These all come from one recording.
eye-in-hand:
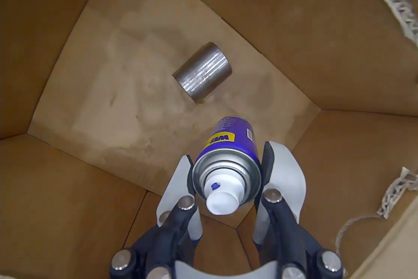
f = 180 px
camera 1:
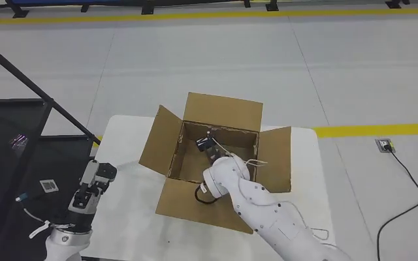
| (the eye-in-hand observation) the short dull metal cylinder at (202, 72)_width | 0.055 m |
